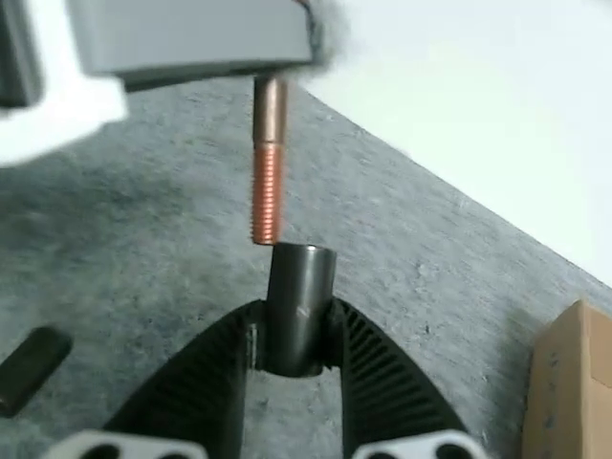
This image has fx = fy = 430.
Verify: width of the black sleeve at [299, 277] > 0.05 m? nope
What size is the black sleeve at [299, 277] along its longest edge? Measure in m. 0.037
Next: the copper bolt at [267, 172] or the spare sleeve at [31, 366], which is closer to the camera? copper bolt
